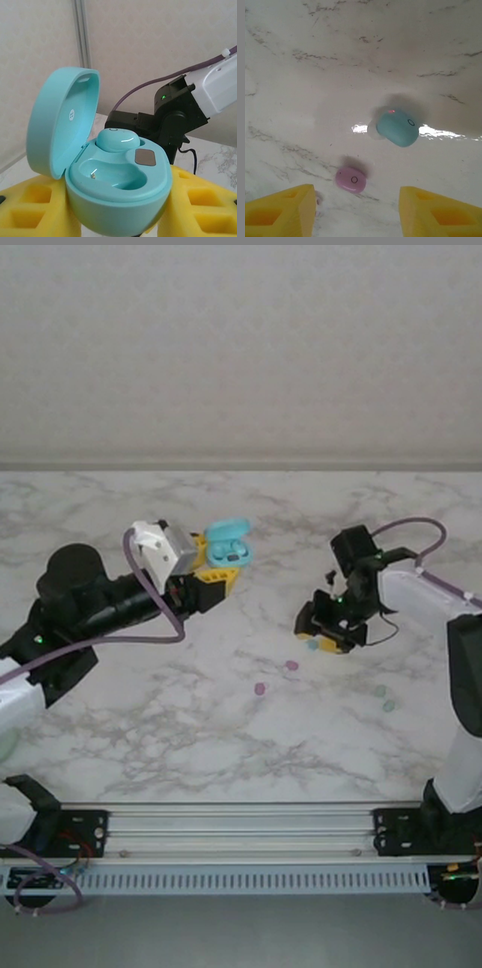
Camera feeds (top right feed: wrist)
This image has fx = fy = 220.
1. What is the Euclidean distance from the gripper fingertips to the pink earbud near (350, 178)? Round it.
5 centimetres
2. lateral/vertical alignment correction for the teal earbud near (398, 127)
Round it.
2 centimetres right; 2 centimetres up
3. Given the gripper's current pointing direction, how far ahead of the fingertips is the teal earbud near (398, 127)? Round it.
2 centimetres
